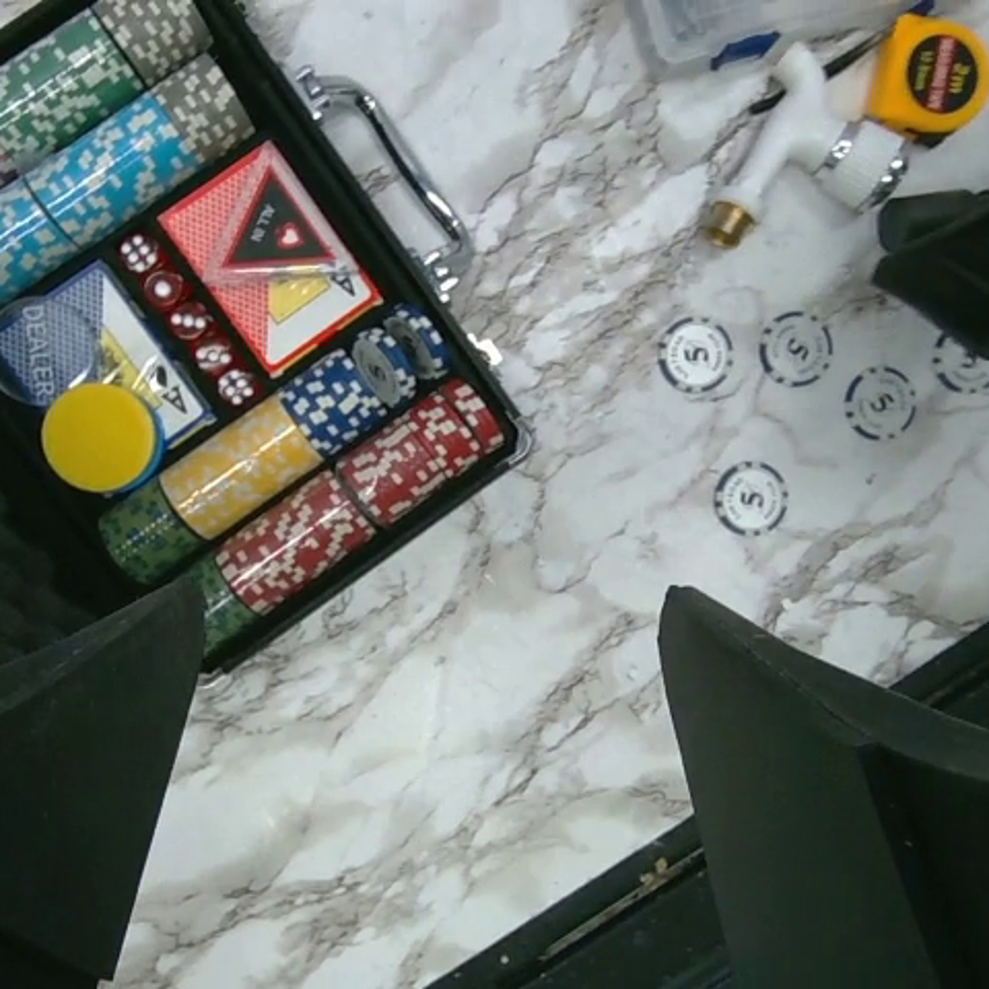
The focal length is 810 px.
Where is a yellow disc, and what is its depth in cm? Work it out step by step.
Location: (99, 431)
Edge pixels: (42, 437), (159, 437)
Size in the image = 159 - 42 = 117 px
Physical size ≈ 5.3 cm
Depth = focal length * physical size / size in the image = 810 * 5.3 / 117 = 36.7 cm
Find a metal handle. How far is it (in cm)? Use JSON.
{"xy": [328, 93], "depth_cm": 38.7}
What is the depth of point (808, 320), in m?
0.435
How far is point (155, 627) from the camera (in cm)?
12.6
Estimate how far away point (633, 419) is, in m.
0.431
